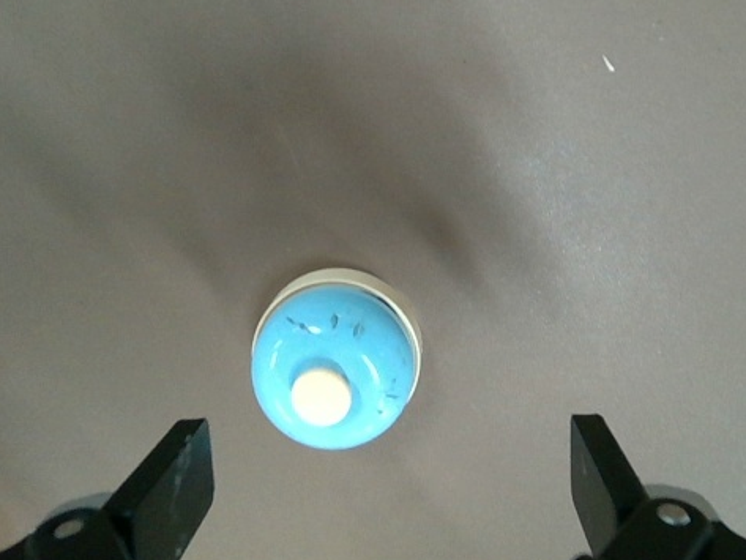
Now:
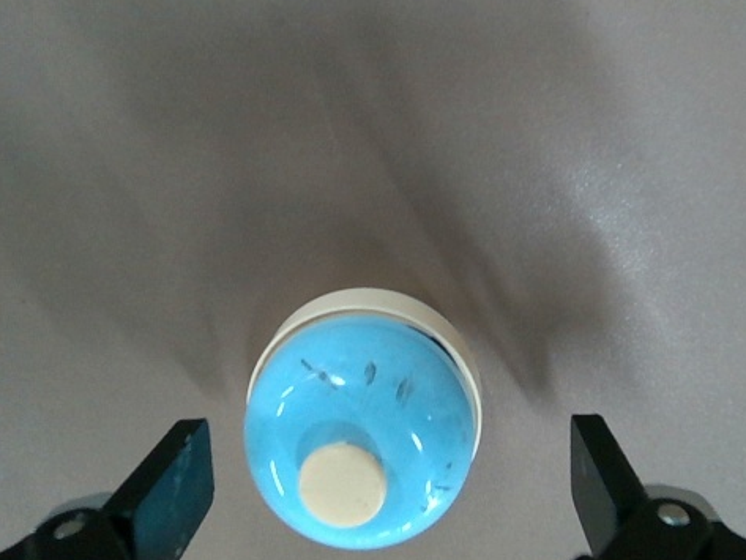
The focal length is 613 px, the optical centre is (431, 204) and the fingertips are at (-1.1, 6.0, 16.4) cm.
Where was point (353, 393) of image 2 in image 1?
[324, 336]
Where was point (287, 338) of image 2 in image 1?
[277, 307]
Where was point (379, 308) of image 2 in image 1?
[338, 280]
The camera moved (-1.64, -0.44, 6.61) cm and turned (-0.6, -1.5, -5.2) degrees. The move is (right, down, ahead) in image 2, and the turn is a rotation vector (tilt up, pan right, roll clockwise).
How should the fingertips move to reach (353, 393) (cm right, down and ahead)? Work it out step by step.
In image 1: (324, 336)
Lens distortion: small
With the camera's turn undone = (324, 336) rotated by (0.6, 1.5, 5.2) degrees = (330, 319)
Disparity in y = 319 - 393 = -74 px
Pixels from centre = 319 - 204 = 115 px
Depth = (focal length * move down - pixels from centre * move ahead) / disparity = (613 * (-0.44) - 115 * 6.61) / (-74) = (-269.72 - 760.15) / (-74) = -1029.87 / (-74) = 13.9 cm
Right of the camera = (x - centre x) * depth / focal length = (353 - 431) * 13.9 / 613 = -1.8 cm
Down from the camera = (y - centre y) * depth / focal length = (393 - 204) * 13.9 / 613 = 4.3 cm
Offset = (right, down, depth) - fingertips = (-1.8, 4.3, 13.9) - (-1.1, 6.0, 16.4) = (-0.7, -1.7, -2.5) cm
Would closing now pinch that exact spot? no
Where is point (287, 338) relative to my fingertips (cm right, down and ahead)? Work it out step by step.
In image 1: (277, 307)
Lens distortion: small
With the camera's turn undone = (277, 307) rotated by (0.6, 1.5, 5.2) degrees = (286, 286)
Disparity in y = 286 - 338 = -52 px
Pixels from centre = 286 - 204 = 82 px
Depth = (focal length * move down - pixels from centre * move ahead) / disparity = (613 * (-0.44) - 82 * 6.61) / (-52) = (-269.72 - 542.02) / (-52) = -811.74 / (-52) = 15.6 cm
Right of the camera = (x - centre x) * depth / focal length = (287 - 431) * 15.6 / 613 = -3.7 cm
Down from the camera = (y - centre y) * depth / focal length = (338 - 204) * 15.6 / 613 = 3.4 cm
Offset = (right, down, depth) - fingertips = (-3.7, 3.4, 15.6) - (-1.1, 6.0, 16.4) = (-2.6, -2.6, -0.8) cm
Would closing now pinch that exact spot? no
